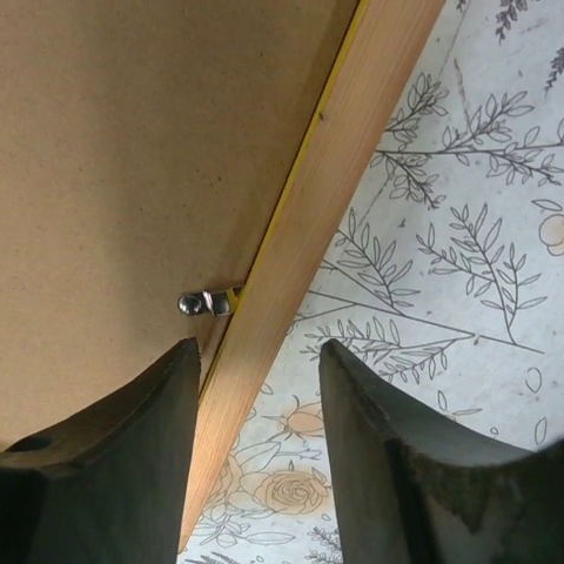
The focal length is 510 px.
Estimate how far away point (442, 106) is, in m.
0.13
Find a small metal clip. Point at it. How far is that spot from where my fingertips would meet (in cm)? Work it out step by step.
Where the fingertips would meet: pixel (258, 350), depth ~ 14.9 cm
Small metal clip: pixel (202, 302), depth ~ 14.9 cm
Forward = object depth - fingertip depth = 14.9 - 14.9 = 0.0 cm
Right of the fingertips ~ -1.6 cm
Down from the fingertips ~ -1.4 cm
Distance = sqrt(forward**2 + right**2 + down**2) = sqrt(0.0**2 + (-1.6)**2 + (-1.4)**2) = 2.1 cm
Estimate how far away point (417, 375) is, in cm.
16.9
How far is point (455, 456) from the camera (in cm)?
6.4
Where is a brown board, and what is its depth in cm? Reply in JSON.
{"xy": [26, 152], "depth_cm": 12.9}
